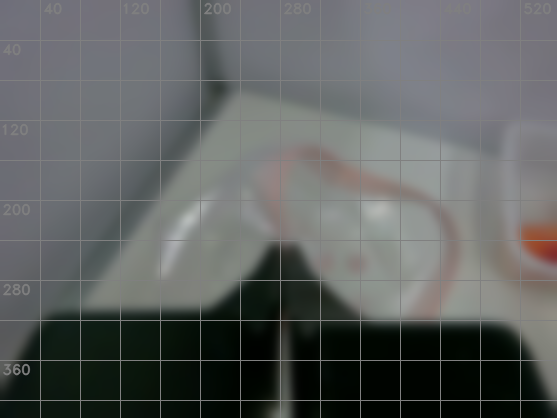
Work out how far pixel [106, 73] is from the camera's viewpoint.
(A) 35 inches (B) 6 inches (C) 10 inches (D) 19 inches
D

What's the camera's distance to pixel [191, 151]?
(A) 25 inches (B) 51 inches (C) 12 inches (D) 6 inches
A

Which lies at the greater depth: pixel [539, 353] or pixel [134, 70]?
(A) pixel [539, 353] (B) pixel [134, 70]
B

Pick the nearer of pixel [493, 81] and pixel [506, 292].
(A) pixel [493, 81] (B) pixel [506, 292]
B

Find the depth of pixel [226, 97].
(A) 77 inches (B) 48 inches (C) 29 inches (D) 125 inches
C

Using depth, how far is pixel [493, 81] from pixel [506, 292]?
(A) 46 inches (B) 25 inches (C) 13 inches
C

